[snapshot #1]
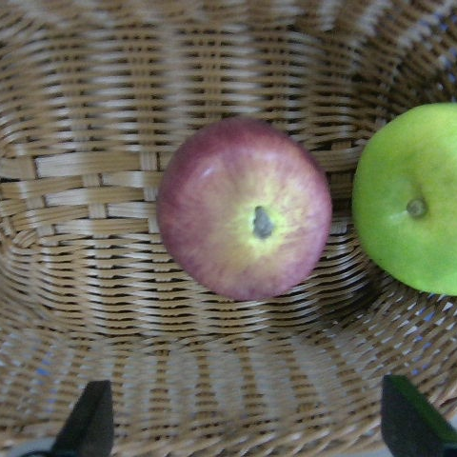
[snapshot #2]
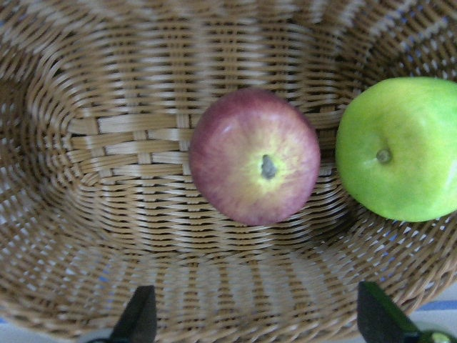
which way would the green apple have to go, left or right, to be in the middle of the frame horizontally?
left
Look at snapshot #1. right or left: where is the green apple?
right
